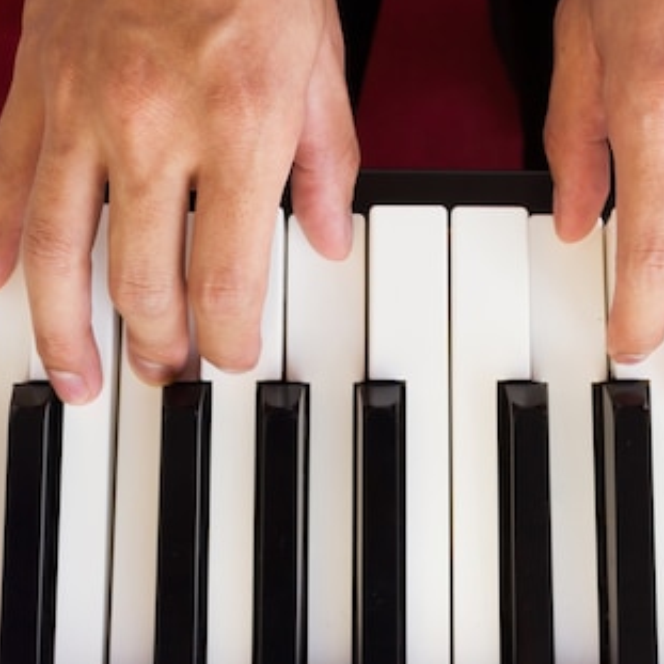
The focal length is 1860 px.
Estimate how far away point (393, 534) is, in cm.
51.2
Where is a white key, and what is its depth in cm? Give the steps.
Pixel: (428, 404)
Opposite edges: (402, 208), (432, 660)
Span in pixels = sqrt((432 - 402)**2 + (660 - 208)**2) = 453 px
Actual span ~ 12.8 cm
Depth = focal length * actual span / span in pixels = 1860 * 12.8 / 453 = 52.6 cm
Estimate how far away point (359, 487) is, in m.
0.518
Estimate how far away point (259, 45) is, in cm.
51.2
